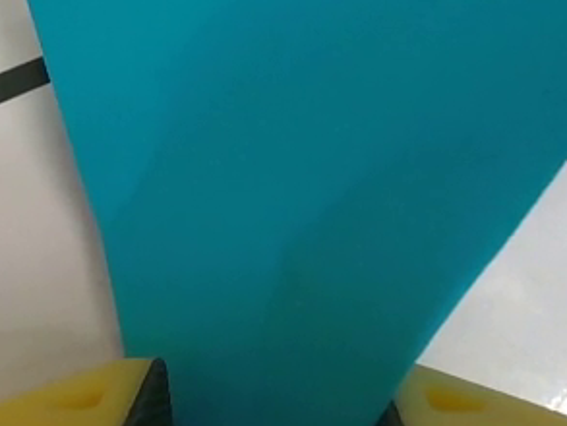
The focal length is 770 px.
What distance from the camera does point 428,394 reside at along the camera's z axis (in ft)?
0.28

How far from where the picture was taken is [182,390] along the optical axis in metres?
0.10

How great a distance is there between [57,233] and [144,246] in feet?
0.04

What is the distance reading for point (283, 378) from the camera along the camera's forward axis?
0.10 metres

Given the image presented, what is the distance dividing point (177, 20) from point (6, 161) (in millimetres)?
31

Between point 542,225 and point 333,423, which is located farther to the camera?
point 542,225

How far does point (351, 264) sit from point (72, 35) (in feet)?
0.16

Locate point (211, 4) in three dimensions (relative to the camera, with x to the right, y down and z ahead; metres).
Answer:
(-0.010, -0.030, 0.108)

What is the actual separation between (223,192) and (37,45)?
1.32 inches

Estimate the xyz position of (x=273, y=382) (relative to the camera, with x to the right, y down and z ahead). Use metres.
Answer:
(-0.001, 0.022, 0.102)

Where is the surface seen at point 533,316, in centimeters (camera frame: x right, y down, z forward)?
(3.8, 1.5, 12.1)

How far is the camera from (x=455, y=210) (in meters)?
0.10

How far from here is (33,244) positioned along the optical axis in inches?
4.02

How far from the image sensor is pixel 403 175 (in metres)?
0.10

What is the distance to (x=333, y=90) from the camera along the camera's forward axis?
0.11 metres

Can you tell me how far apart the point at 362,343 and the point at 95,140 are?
0.148ft

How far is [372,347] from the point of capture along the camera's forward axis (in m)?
0.10

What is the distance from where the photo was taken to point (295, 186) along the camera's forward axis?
105mm

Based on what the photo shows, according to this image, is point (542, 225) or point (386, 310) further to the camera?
point (542, 225)
